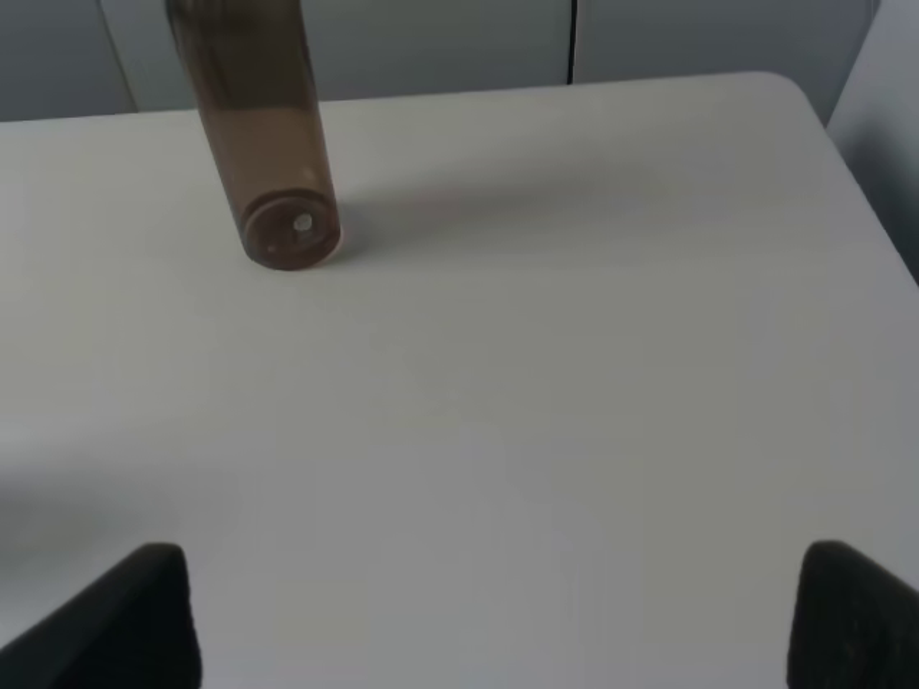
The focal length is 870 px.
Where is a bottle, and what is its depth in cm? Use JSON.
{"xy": [244, 50], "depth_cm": 43.8}
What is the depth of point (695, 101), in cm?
71.4
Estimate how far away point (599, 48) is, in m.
0.835
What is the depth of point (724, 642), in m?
0.373
